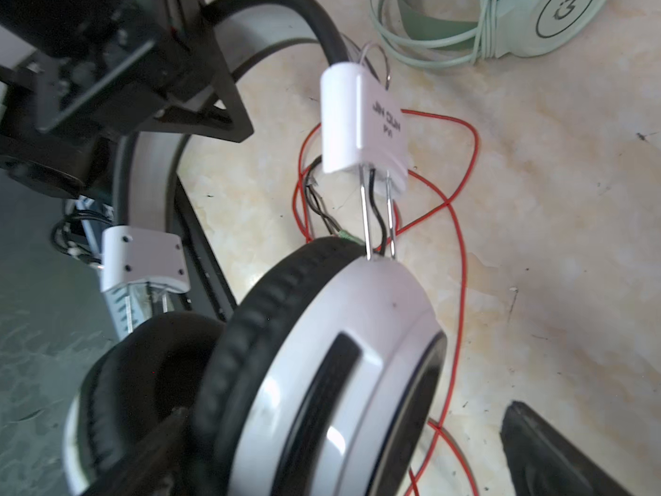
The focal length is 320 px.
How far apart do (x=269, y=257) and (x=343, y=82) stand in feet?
0.86

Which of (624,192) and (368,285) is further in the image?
(624,192)

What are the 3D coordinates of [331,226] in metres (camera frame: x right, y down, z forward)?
(0.002, -0.022, 0.334)

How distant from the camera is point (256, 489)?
0.257 ft

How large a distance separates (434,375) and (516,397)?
0.21 m

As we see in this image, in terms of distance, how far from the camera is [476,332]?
0.921ft

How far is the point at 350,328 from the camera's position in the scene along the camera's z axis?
8.5 centimetres

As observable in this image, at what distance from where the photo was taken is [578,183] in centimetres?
28.3

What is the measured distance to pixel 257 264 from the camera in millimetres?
348

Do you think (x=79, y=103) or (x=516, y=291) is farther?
(x=516, y=291)

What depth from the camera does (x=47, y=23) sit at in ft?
0.40

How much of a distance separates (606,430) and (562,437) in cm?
25.4

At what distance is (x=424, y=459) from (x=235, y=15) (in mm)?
324

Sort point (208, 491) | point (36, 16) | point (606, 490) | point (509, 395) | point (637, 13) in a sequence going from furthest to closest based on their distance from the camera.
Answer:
1. point (637, 13)
2. point (509, 395)
3. point (36, 16)
4. point (208, 491)
5. point (606, 490)

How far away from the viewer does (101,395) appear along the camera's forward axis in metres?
0.13

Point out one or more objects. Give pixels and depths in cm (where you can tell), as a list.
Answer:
- white-and-black headset (375, 310)
- green headset (562, 5): 26.0 cm

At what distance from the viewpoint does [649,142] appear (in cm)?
27.4

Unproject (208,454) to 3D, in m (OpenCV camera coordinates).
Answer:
(-0.031, 0.049, 0.084)
